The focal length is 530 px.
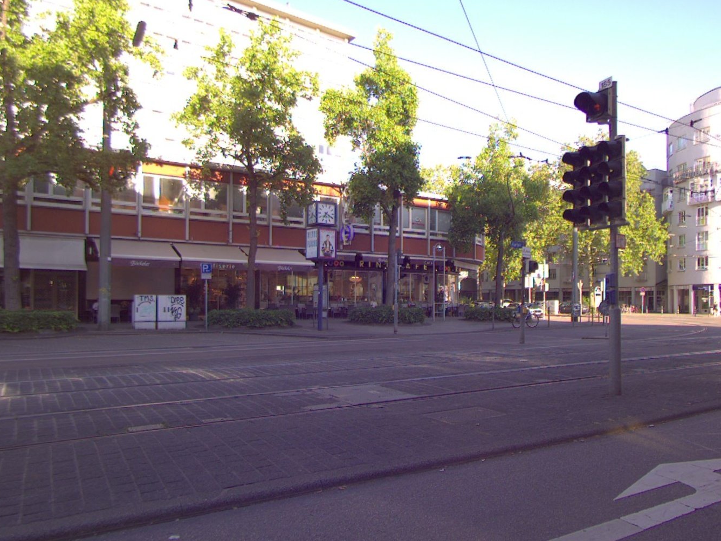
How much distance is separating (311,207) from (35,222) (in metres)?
12.4

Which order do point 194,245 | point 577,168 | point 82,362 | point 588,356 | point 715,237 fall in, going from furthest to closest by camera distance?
point 715,237 > point 194,245 > point 588,356 > point 82,362 > point 577,168

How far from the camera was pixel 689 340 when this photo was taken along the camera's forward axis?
53.2 ft

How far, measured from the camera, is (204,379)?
27.4ft

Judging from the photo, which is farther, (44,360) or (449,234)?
(449,234)

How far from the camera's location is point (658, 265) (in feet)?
240

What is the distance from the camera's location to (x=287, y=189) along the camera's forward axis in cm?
2805

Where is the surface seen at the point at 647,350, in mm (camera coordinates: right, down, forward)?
(7121, 1921, 12849)

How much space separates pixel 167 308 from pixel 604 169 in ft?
65.1

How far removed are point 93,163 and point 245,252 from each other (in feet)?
25.2

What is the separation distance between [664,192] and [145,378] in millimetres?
71868

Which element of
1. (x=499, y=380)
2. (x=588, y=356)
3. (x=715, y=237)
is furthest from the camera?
(x=715, y=237)

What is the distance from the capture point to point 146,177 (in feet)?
97.1

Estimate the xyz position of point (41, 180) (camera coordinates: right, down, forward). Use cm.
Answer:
(-1435, -388, 2463)

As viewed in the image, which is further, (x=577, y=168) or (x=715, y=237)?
(x=715, y=237)

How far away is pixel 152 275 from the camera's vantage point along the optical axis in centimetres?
2852

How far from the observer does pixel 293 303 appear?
3110 cm

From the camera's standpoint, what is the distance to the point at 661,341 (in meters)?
15.7

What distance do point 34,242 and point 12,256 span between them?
4.00 m

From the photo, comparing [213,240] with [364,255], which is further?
[364,255]

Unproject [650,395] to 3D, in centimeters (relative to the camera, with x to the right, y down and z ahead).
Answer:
(393, 162, 699)

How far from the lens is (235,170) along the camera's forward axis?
29.2 m

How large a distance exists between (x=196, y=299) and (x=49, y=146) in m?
11.7
